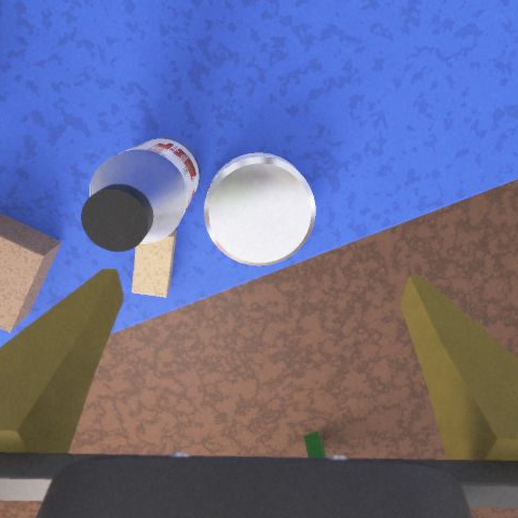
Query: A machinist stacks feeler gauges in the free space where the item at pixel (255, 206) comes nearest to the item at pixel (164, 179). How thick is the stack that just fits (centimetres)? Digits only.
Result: 0.9
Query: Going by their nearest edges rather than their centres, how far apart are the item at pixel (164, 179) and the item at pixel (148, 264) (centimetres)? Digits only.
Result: 2.1
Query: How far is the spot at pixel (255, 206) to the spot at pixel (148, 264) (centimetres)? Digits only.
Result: 10.2
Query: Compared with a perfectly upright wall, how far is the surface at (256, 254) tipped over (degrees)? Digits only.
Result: 90
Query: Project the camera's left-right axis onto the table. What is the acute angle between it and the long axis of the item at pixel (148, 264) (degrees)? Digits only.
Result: 79
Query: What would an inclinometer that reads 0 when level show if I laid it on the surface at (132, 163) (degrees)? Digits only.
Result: 65
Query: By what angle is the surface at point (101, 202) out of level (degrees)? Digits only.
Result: 0
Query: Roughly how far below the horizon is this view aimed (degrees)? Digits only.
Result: 69
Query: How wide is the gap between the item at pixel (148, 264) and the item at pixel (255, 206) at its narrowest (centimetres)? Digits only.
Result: 2.9
